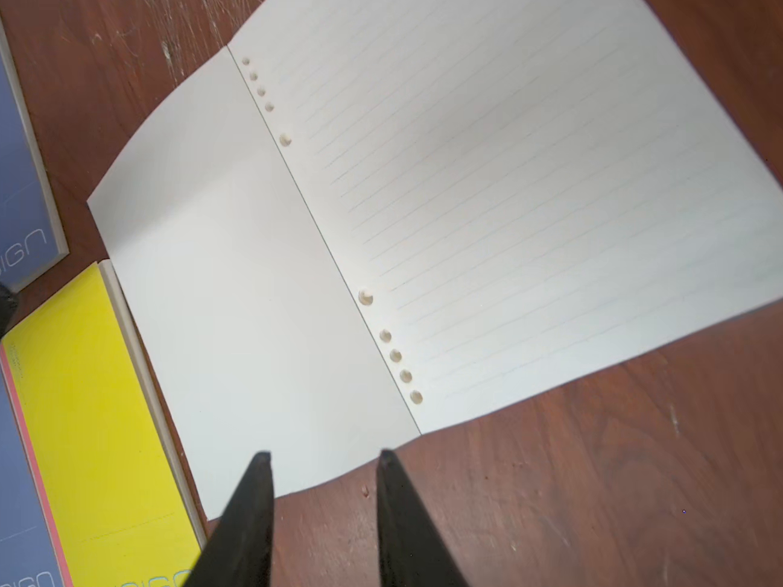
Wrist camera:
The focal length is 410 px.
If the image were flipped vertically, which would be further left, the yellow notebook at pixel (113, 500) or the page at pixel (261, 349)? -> The yellow notebook.
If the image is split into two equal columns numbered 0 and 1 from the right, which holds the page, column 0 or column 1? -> Column 1.
